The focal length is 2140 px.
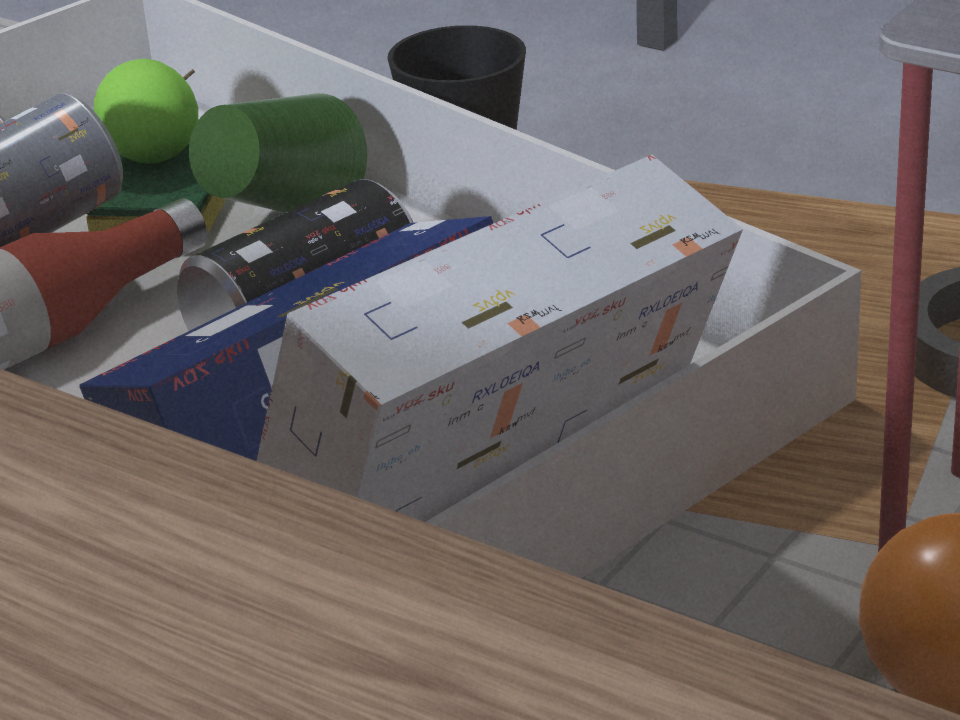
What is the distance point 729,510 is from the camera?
101.1 cm

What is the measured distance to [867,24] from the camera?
346.7cm

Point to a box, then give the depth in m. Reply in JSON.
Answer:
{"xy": [497, 342], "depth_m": 0.843}

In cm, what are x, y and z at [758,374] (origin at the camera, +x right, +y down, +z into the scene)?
(13.2, 0.7, 101.5)

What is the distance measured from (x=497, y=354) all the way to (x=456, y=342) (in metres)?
0.018

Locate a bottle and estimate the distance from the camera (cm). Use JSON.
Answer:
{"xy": [83, 274], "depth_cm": 114.6}

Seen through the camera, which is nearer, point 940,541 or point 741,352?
point 940,541

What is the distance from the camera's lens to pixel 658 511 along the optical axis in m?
0.998

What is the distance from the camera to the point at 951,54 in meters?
0.823

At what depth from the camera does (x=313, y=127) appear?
1224 mm

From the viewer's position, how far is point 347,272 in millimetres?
1057

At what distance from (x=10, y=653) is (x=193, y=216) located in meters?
0.618

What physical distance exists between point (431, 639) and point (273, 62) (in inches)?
35.11

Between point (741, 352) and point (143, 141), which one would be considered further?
point (143, 141)

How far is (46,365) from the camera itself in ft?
3.781

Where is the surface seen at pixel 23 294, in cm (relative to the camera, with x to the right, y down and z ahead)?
(-23.9, -3.4, 112.3)

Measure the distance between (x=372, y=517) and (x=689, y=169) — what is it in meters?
2.597

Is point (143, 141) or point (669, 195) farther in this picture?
point (143, 141)

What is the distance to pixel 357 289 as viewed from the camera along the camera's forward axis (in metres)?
0.847
